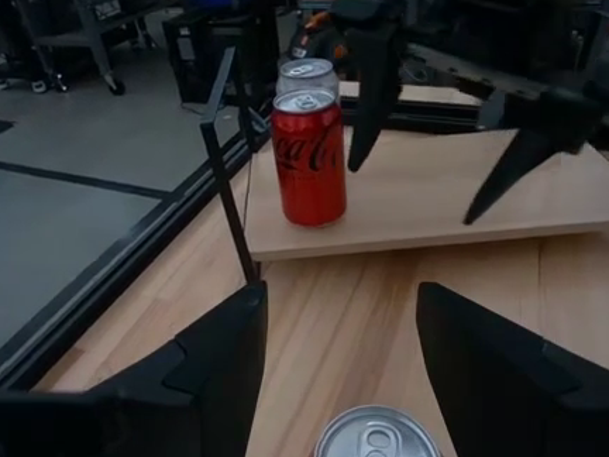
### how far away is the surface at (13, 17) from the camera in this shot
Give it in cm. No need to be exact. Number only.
339

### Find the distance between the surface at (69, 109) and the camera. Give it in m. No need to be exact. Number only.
3.36

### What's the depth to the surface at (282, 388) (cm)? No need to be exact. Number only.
37

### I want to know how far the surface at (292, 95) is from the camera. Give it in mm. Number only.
410

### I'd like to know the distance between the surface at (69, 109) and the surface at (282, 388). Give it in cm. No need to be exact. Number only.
360

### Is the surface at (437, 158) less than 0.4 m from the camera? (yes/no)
No.

